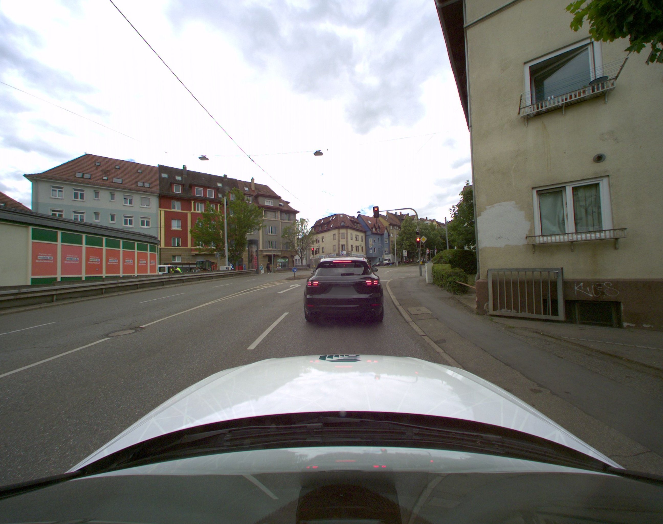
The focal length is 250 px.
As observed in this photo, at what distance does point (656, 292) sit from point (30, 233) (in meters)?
20.5

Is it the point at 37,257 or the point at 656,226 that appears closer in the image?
the point at 656,226

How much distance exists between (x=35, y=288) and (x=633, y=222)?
18.1 metres

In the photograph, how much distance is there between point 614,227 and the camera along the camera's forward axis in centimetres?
502

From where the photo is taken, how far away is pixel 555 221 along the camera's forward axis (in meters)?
5.66

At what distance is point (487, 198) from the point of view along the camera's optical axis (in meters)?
6.26

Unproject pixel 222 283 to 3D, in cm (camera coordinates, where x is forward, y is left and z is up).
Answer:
(1950, 896, -174)

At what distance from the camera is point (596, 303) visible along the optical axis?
5.19 metres

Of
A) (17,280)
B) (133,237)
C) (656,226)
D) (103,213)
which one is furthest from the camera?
(103,213)

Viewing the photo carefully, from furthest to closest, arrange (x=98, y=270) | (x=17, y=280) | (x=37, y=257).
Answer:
(x=98, y=270)
(x=37, y=257)
(x=17, y=280)

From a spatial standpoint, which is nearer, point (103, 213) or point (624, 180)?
point (624, 180)

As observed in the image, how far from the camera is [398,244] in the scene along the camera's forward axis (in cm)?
6556

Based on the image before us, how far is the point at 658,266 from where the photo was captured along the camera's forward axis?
467cm

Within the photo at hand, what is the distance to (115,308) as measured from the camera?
8864mm

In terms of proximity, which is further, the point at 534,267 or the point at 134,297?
the point at 134,297

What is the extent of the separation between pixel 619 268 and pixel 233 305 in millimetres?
10111

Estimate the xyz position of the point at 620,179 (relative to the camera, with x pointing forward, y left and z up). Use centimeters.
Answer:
(497, -571, 160)

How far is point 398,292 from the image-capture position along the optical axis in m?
10.3

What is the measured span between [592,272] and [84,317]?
1317 centimetres

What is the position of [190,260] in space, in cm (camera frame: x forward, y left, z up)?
(4536, 2666, -2)

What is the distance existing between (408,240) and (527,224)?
196ft

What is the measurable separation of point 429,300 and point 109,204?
50550 millimetres

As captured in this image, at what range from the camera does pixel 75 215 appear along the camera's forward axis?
121 feet
